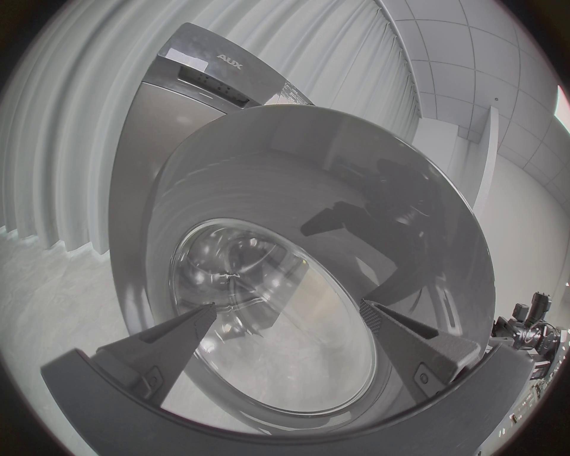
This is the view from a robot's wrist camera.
Operator: the spot at (x=172, y=110) further than 7 centimetres from cam
Return a boolean.
Robot: true
Operator: Which of the spot at (x=368, y=112) and the spot at (x=398, y=128) is the camera farther from? Answer in a sentence.
Robot: I'd go with the spot at (x=398, y=128).
Operator: Is the gap between the camera and the spot at (x=389, y=125) smaller than 93 centimetres? Return a boolean.
Robot: false
Operator: Determine the distance from the spot at (x=172, y=110) to the spot at (x=398, y=128). Roughly is fine. Answer in a sentence.
Robot: They're about 234 centimetres apart.
Operator: Give the depth of the spot at (x=166, y=124) relative to the camera. Roughly is fine. Answer in a sentence.
Robot: That's 16 centimetres.
Operator: Distance from the spot at (x=166, y=124) to the spot at (x=175, y=142)? Roughly is fine. Tell me briefly.
Robot: Straight line: 3 centimetres.
